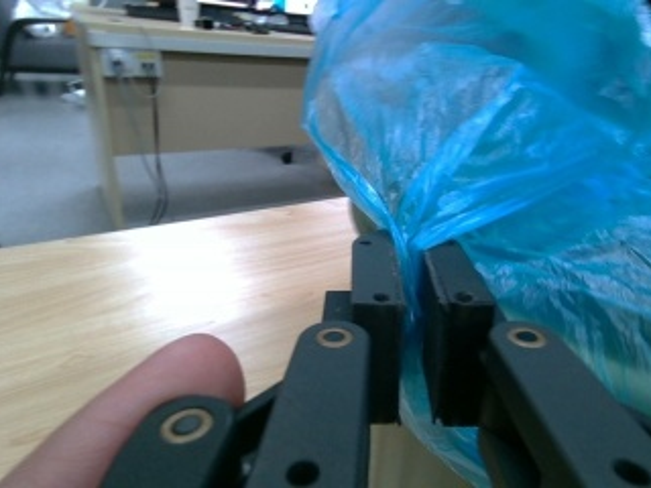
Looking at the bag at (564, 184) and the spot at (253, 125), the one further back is the spot at (253, 125).
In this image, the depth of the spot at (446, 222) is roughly 110 mm.
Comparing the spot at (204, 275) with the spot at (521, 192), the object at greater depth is the spot at (204, 275).
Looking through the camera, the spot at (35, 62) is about 3148 mm away.
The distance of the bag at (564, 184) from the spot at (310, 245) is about 405 mm.
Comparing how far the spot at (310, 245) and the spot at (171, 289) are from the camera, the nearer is the spot at (171, 289).
